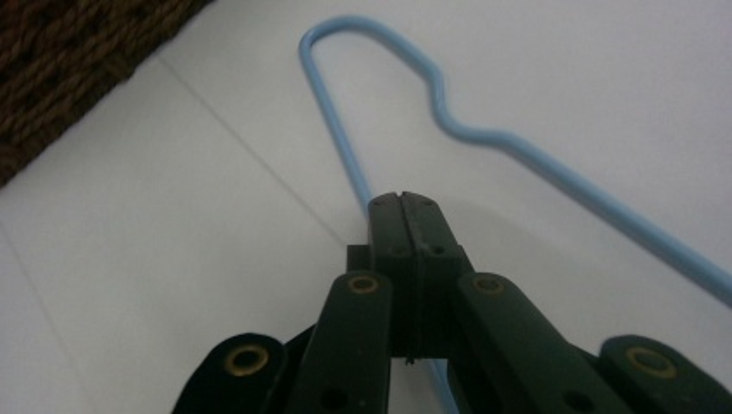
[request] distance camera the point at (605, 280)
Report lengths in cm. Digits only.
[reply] 10.3
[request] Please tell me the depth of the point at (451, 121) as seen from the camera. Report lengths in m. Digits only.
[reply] 0.128
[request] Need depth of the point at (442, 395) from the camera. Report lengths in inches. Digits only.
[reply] 3.8
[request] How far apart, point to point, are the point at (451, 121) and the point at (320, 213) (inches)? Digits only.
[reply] 2.1
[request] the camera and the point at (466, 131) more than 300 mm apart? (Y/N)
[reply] N
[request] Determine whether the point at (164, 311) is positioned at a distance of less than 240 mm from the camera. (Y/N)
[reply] Y
